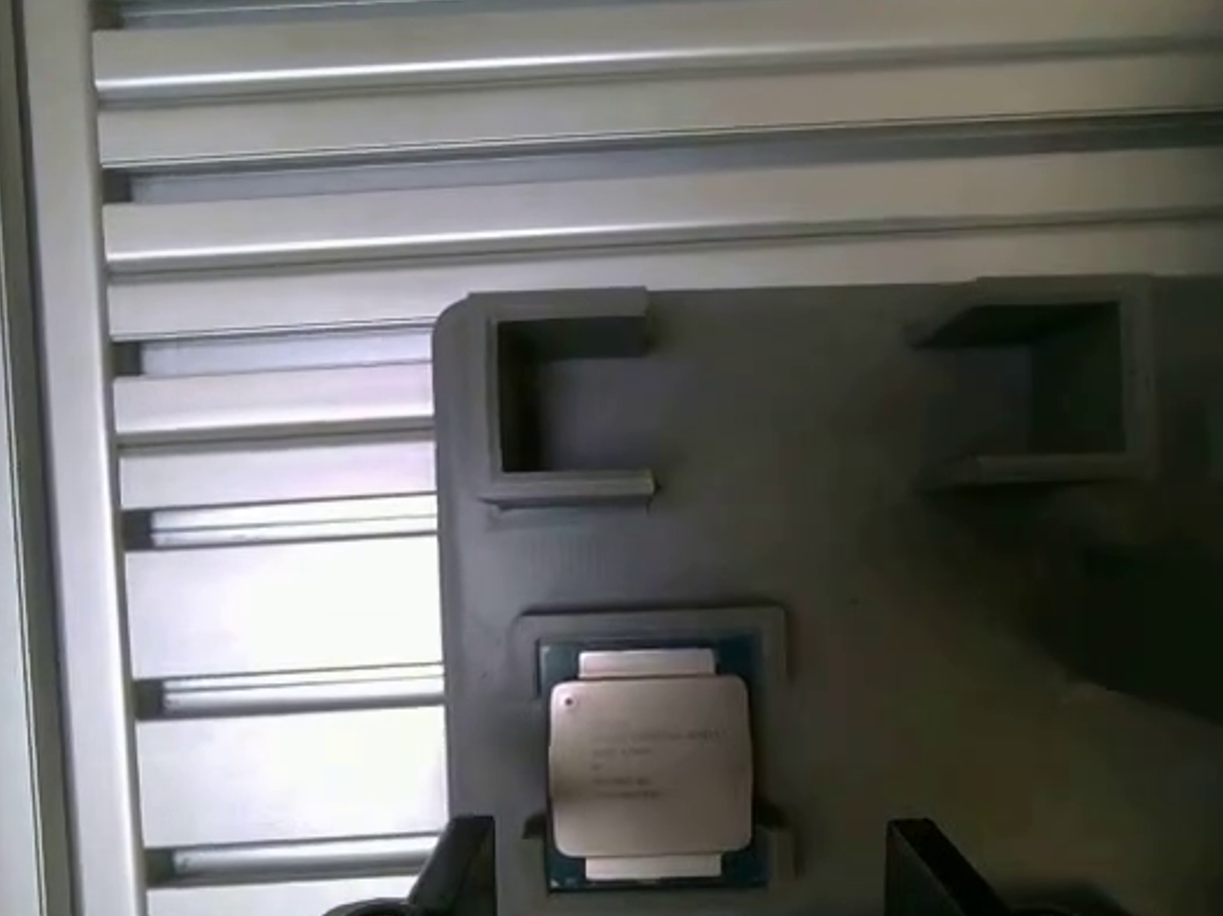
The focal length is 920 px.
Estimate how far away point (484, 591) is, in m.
0.202
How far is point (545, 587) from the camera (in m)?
0.203
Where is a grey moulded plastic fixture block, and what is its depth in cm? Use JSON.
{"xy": [1045, 401], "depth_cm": 19.6}
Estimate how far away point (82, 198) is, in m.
0.209
